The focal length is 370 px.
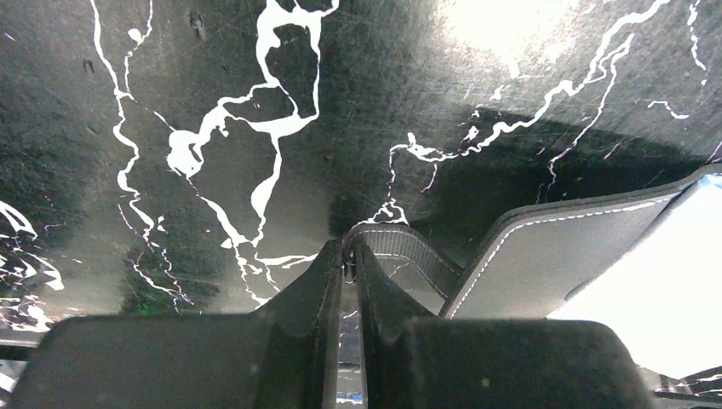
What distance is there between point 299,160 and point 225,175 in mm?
27

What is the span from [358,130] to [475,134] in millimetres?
34

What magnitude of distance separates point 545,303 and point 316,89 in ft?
0.422

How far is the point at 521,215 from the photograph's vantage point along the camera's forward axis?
0.101m

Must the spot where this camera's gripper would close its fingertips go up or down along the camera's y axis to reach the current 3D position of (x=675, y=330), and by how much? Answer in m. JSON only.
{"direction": "down", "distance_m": 0.035}

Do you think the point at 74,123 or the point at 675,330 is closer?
the point at 74,123

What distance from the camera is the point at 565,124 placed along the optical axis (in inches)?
4.11

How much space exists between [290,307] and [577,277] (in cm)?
11.6

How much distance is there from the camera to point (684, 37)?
0.085m

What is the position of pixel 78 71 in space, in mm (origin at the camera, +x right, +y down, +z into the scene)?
(-73, -36, 96)

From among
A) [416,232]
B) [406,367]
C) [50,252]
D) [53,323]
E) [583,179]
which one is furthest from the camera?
[53,323]

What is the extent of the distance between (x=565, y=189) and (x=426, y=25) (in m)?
0.077

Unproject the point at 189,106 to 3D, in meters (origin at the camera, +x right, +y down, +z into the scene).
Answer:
(-0.047, -0.029, 0.103)

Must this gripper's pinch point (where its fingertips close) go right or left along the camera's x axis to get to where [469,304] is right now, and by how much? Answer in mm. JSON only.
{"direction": "right", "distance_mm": 44}

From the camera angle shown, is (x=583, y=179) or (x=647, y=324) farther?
(x=647, y=324)

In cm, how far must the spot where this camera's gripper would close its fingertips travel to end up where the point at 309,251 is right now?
1.9

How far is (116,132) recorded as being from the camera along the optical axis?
111 mm

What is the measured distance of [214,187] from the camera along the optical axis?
0.422ft

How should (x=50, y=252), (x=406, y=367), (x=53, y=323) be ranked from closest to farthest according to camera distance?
1. (x=406, y=367)
2. (x=50, y=252)
3. (x=53, y=323)

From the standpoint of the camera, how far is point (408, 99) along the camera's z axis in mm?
100

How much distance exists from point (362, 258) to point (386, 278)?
0.067 feet

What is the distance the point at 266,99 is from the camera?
0.332 feet

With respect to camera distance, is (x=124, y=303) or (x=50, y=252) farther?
(x=124, y=303)

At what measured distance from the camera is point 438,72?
0.094 m

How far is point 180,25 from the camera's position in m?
0.086

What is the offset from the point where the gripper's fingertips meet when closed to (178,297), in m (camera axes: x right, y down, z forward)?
(-0.091, 0.030, 0.045)

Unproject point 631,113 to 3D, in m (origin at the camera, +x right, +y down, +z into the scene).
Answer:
(0.077, -0.026, 0.101)
